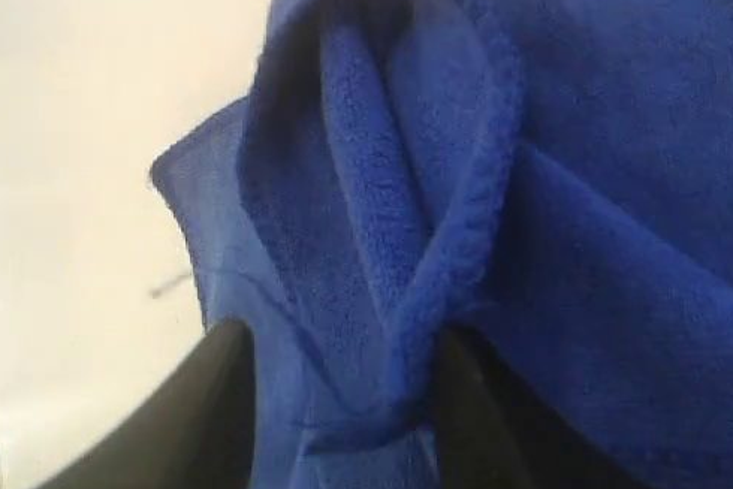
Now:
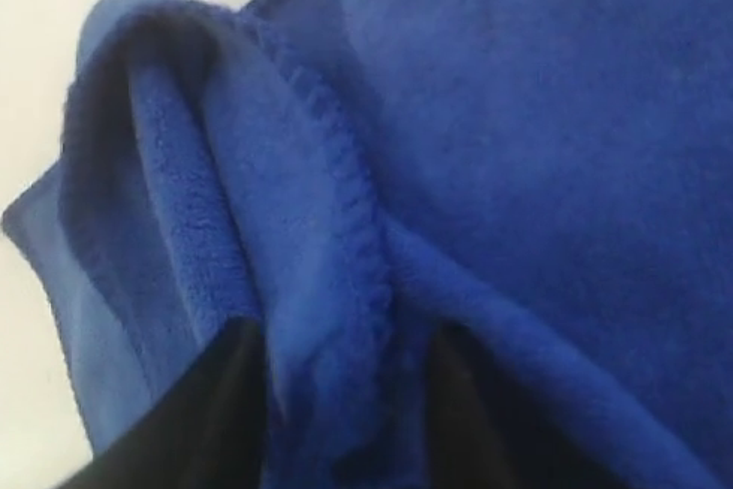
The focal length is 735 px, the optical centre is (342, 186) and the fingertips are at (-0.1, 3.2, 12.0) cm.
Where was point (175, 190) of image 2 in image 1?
[361, 148]
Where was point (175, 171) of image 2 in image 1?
[363, 129]
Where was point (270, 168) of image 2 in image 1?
[457, 135]
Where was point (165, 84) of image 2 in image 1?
[357, 44]
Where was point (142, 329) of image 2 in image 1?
[301, 281]
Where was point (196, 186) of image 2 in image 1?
[382, 146]
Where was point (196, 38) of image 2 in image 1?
out of view
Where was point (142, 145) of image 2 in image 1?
[328, 103]
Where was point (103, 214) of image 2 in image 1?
[275, 168]
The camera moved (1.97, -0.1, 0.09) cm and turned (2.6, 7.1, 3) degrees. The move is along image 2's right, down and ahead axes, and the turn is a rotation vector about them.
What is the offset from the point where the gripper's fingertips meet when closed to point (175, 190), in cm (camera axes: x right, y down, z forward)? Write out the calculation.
Same point in image 1: (361, 148)
Lens distortion: small
Corrected for the turn = (361, 148) rotated by (-2.6, -7.1, -3) degrees = (269, 183)
Disparity in x = 269 - 175 = 94 px
Pixels from centre = 269 - 342 = -73 px
Depth = (focal length * move right - pixels from centre * move ahead) / disparity = (735 * 1.97 - (-73) * 0.09) / 94 = (1447.95 - (-6.57)) / 94 = 1454.52 / 94 = 15.5 cm
Right of the camera = (x - centre x) * depth / focal length = (175 - 342) * 15.5 / 735 = -3.5 cm
Down from the camera = (y - centre y) * depth / focal length = (190 - 186) * 15.5 / 735 = 0.1 cm
From the fingertips = (right, down, depth) - fingertips = (-3.5, 0.1, 15.5) - (-0.1, 3.2, 12.0) = (-3.4, -3.1, 3.5) cm
Would the fingertips close on that exact spot? no
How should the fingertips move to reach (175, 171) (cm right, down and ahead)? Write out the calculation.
Same point in image 1: (363, 129)
Lens distortion: small
Corrected for the turn = (363, 129) rotated by (-2.6, -7.1, -3) degrees = (270, 164)
Disparity in x = 270 - 175 = 95 px
Pixels from centre = 270 - 342 = -72 px
Depth = (focal length * move right - pixels from centre * move ahead) / disparity = (735 * 1.97 - (-72) * 0.09) / 95 = (1447.95 - (-6.48)) / 95 = 1454.43 / 95 = 15.3 cm
Right of the camera = (x - centre x) * depth / focal length = (175 - 342) * 15.3 / 735 = -3.5 cm
Down from the camera = (y - centre y) * depth / focal length = (171 - 186) * 15.3 / 735 = -0.3 cm
From the fingertips = (right, down, depth) - fingertips = (-3.5, -0.3, 15.3) - (-0.1, 3.2, 12.0) = (-3.4, -3.5, 3.3) cm
Would the fingertips close on that exact spot? no
